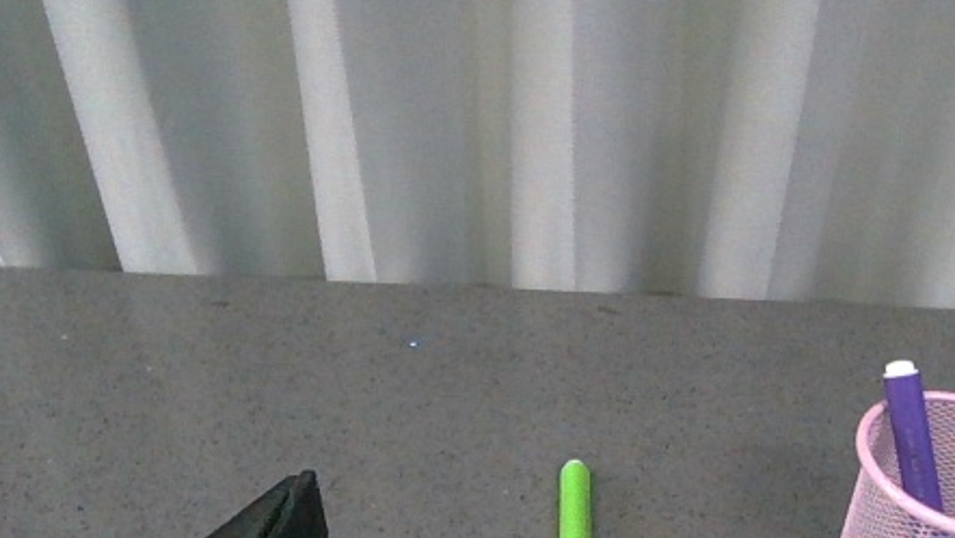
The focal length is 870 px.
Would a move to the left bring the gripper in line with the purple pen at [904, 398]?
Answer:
No.
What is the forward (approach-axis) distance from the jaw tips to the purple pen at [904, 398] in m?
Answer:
0.231 m.
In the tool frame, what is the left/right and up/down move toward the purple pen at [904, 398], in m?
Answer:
0.130 m to the right, 0.143 m down.
